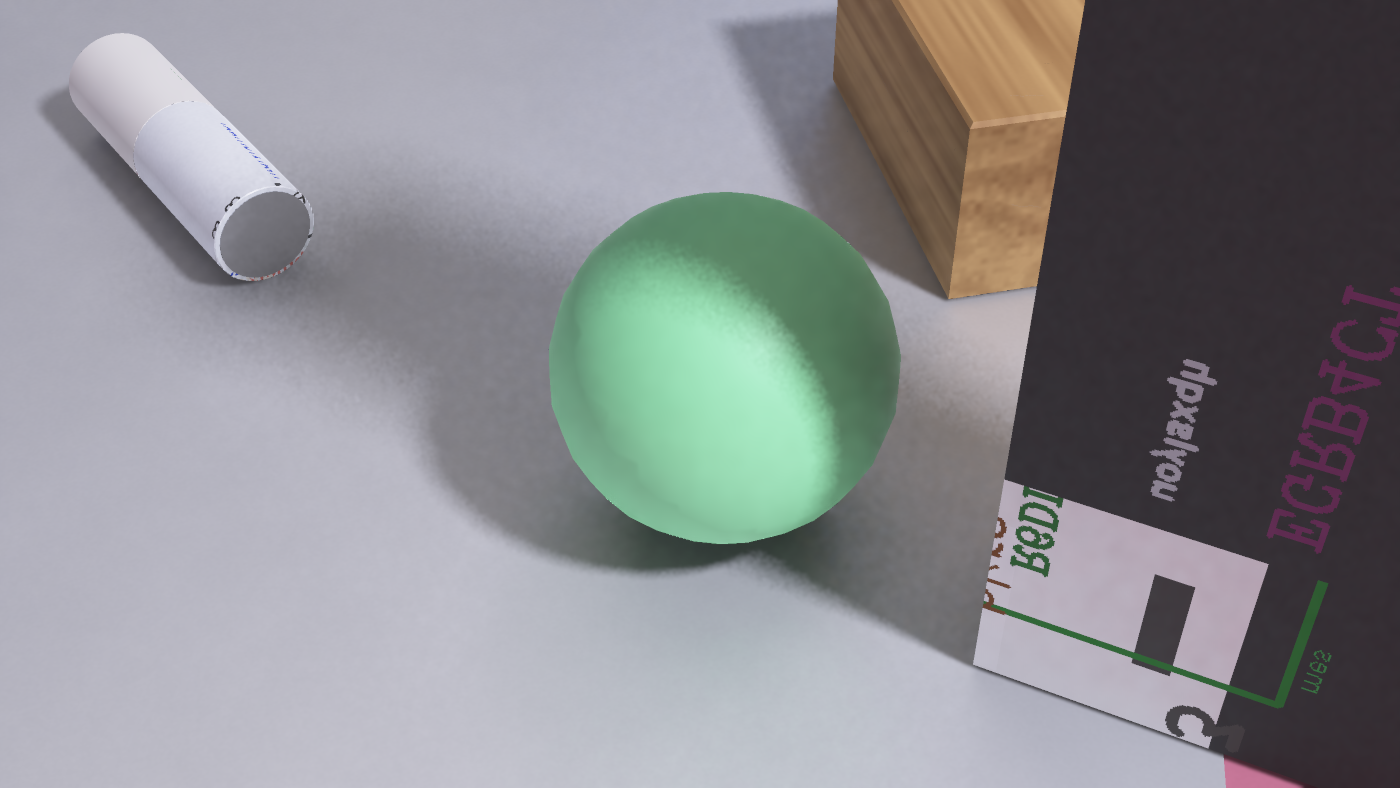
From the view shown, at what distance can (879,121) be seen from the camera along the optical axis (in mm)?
370

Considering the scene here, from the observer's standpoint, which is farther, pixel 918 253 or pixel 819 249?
pixel 918 253

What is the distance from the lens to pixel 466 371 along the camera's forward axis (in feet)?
1.076

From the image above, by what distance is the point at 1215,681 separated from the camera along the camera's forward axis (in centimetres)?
25.5

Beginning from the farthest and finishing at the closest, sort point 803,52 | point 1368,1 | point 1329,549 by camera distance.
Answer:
point 803,52 → point 1329,549 → point 1368,1

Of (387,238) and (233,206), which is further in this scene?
(387,238)

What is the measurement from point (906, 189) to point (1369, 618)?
0.150 meters

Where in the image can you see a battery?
[191, 157]

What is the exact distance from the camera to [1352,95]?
190 mm

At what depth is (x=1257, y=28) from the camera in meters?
0.190

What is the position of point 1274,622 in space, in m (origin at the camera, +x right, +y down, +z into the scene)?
(0.079, 0.031, 0.243)

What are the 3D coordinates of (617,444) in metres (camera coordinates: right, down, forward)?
(-0.012, 0.008, 0.266)

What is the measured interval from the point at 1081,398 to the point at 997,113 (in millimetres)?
99

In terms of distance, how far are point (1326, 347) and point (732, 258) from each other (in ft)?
0.289

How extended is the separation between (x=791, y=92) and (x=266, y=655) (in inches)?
7.25

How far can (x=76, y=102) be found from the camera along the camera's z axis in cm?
37.6

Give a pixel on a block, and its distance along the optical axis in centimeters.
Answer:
[964, 123], 31.8 centimeters

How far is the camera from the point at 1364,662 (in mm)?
241

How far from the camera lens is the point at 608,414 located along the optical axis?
26.5 cm
